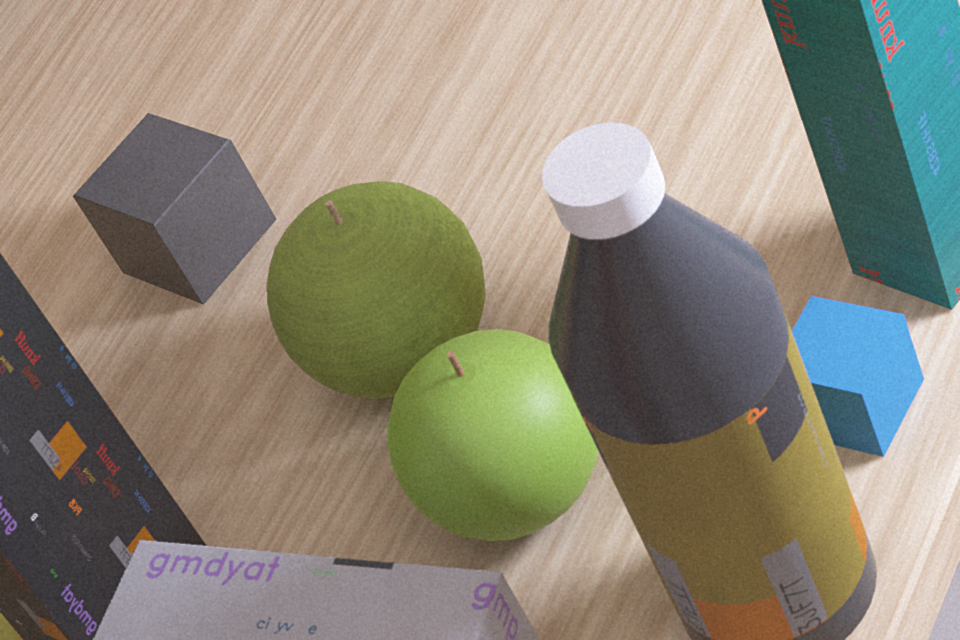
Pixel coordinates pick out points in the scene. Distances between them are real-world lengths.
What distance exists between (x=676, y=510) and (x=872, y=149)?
6.09 inches

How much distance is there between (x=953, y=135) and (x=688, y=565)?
0.576 feet

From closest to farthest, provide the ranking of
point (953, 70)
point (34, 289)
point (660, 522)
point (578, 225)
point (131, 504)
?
point (578, 225)
point (660, 522)
point (953, 70)
point (131, 504)
point (34, 289)

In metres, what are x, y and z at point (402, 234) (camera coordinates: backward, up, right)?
(-0.845, 0.030, -0.027)

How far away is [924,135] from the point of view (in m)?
0.780

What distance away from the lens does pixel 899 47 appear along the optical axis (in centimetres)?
75.2

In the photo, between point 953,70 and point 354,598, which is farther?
point 953,70

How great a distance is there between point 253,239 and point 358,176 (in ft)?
0.162

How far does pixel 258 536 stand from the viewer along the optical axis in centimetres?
86.8

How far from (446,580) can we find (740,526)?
8.8 centimetres

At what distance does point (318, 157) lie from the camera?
992mm

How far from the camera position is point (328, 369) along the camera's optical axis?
0.855m

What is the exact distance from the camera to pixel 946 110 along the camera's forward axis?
0.785 meters

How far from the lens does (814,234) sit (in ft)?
2.868

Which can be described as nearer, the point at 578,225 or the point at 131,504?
the point at 578,225

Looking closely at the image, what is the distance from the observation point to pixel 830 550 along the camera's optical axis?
2.403ft

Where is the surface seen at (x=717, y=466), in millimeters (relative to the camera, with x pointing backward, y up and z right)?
(-685, -41, 67)
